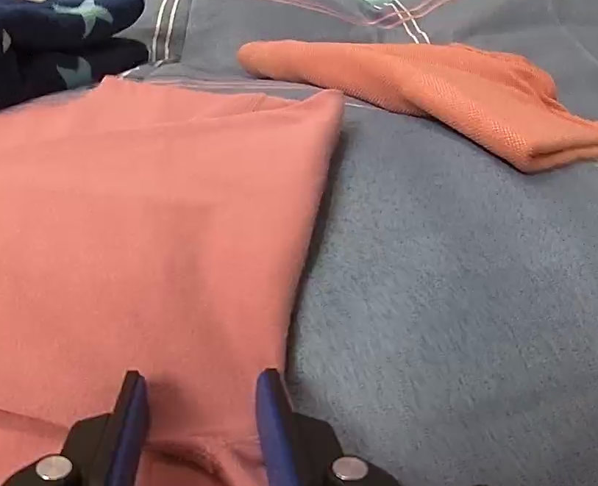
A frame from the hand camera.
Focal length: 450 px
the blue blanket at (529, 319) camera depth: 13 centimeters
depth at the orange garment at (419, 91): 23 centimeters
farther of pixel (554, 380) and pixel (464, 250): pixel (464, 250)
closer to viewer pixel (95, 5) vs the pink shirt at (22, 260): the pink shirt at (22, 260)
